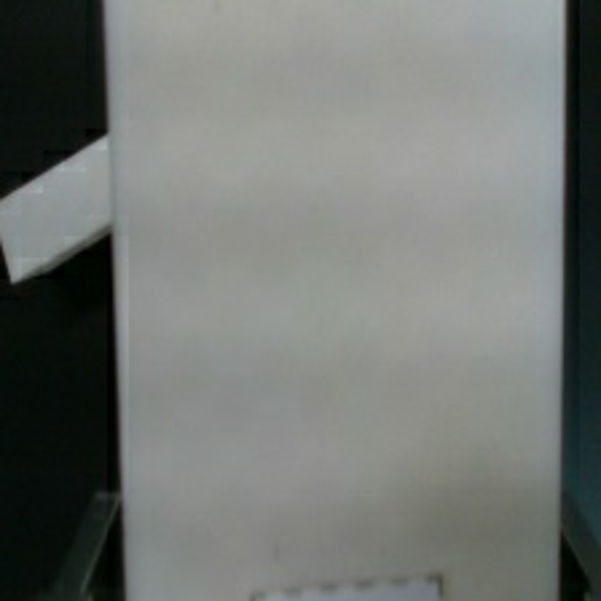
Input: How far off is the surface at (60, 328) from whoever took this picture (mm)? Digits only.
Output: 214
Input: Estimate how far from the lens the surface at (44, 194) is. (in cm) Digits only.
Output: 18.1
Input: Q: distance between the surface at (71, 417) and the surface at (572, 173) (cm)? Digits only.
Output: 27.0
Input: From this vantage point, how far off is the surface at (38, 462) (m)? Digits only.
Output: 0.219
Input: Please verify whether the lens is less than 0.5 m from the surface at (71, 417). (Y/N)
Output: Y.
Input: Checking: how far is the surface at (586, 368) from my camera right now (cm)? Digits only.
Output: 23.1
